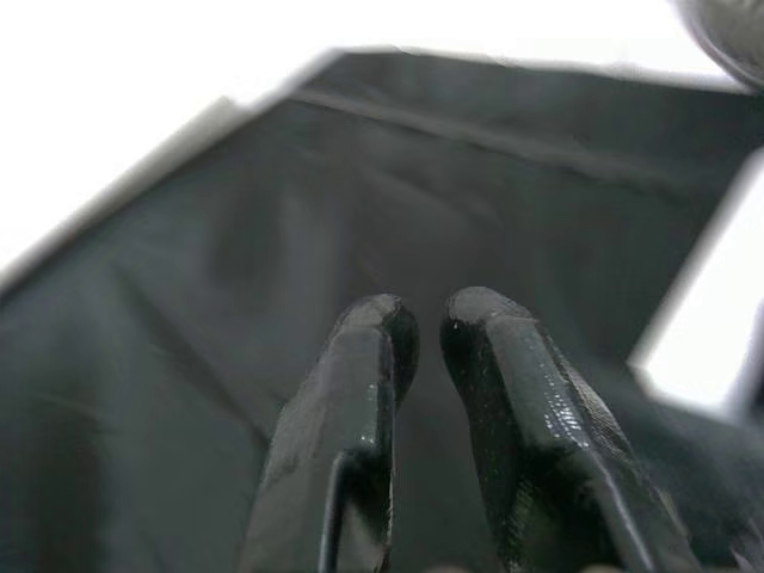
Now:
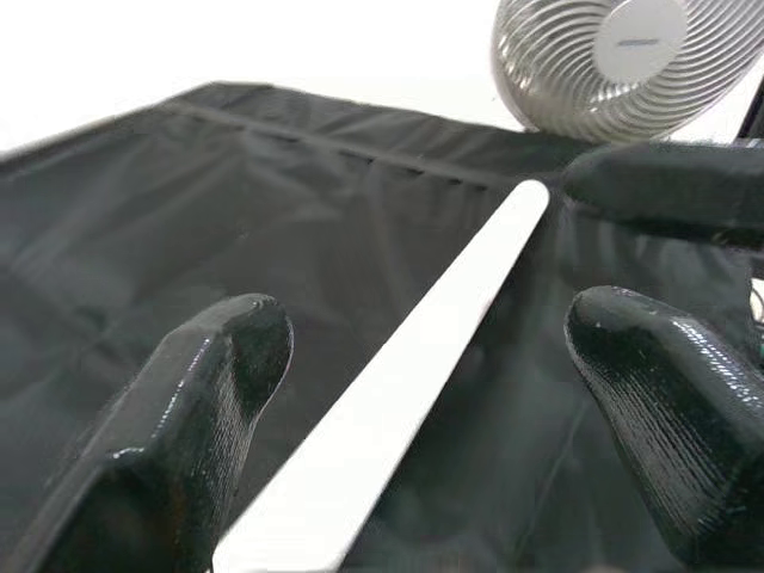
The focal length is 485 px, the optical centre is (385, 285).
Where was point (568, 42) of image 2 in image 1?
out of view
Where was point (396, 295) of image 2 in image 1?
hidden
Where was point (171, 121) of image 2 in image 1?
[297, 114]
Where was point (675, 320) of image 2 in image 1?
on the gripper
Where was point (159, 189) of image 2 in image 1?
[285, 210]
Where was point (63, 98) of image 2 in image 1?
[199, 108]
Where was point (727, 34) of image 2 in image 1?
out of view
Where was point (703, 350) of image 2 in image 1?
on the gripper
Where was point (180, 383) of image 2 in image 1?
on the gripper
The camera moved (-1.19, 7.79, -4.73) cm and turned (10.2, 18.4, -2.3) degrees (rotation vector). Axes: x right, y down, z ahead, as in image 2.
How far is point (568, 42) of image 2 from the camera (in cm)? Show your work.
Same point in image 1: out of view, so can't triangulate
Depth: about 42.9 cm
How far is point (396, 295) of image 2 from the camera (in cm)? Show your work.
Same point in image 1: hidden, so can't triangulate
Depth: about 26.9 cm
